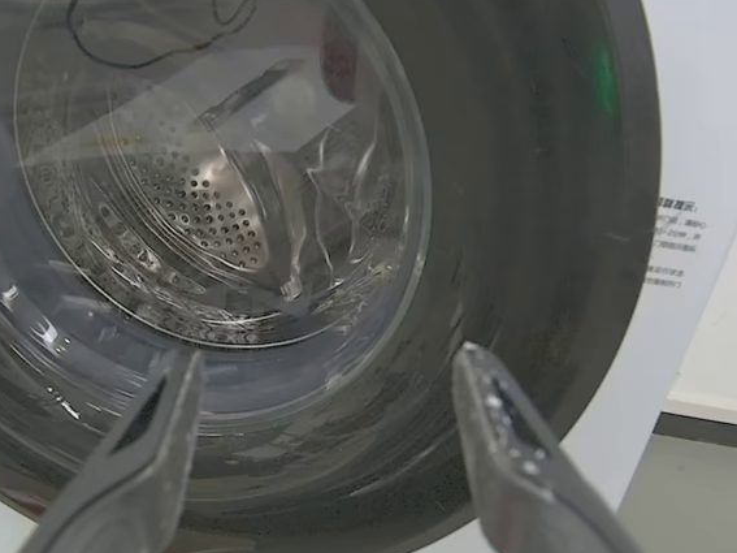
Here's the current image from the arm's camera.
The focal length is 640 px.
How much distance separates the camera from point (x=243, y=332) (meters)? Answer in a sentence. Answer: That's 0.424 m.
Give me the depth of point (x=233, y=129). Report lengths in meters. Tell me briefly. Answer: About 0.383 m.
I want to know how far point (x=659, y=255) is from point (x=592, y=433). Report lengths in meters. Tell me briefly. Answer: ~0.113 m
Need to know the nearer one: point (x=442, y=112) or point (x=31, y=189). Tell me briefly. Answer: Going with point (x=442, y=112).
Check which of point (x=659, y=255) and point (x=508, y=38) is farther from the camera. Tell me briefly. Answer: Point (x=659, y=255), I'd say.
